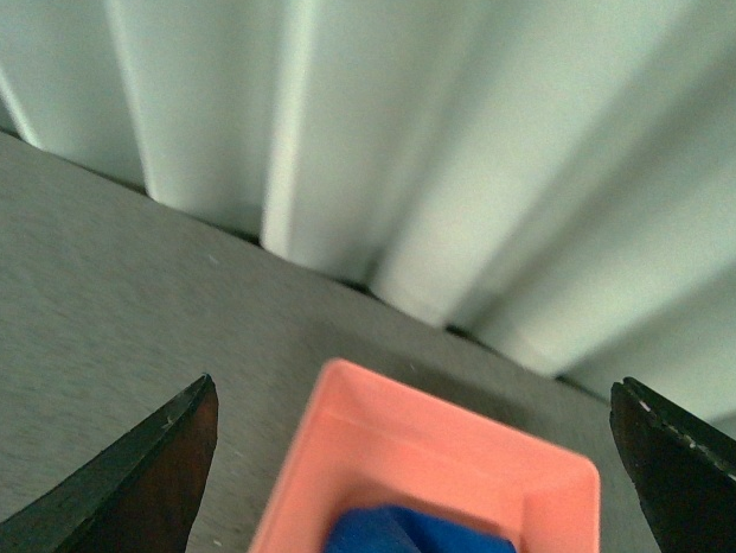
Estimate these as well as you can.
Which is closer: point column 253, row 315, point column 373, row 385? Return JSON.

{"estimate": "point column 373, row 385"}

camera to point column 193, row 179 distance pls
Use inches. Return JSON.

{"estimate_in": 20}

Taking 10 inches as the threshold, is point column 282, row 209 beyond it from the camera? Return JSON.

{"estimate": true}

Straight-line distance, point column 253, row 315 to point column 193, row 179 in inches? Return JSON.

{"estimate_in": 6}

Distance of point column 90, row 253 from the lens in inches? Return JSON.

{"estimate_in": 21}

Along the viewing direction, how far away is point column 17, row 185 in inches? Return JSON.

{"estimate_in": 22}

